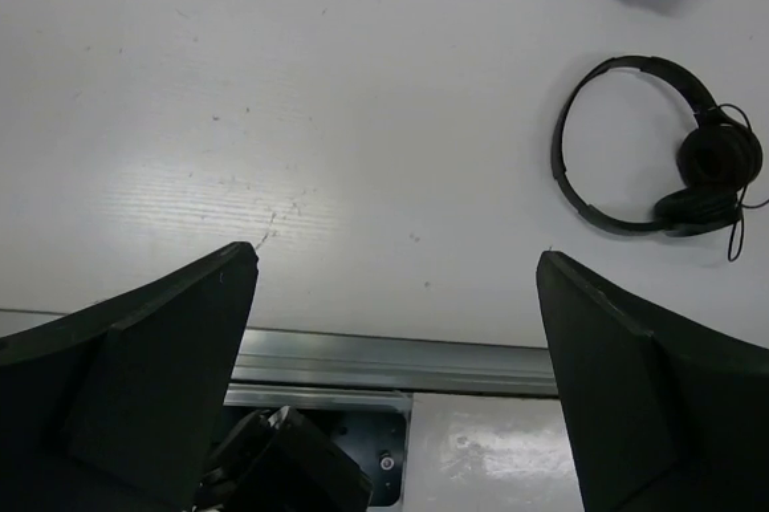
<question>Pulling the black headphones toward the side edge of the photo it's farthest from: left or right?</question>
<answer>left</answer>
<question>If the image were flipped top to bottom before planning, on which side, right or left, would the black headphones appear?</question>
<answer>right</answer>
